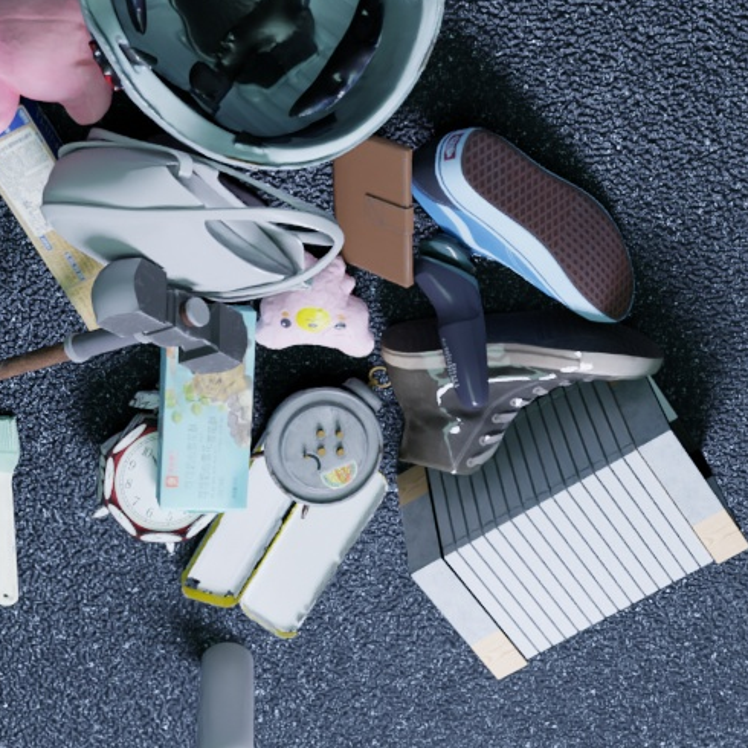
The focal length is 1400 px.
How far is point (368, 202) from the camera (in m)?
1.121
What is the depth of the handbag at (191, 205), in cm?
104.5
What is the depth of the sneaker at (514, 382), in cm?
119.5
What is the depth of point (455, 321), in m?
1.104
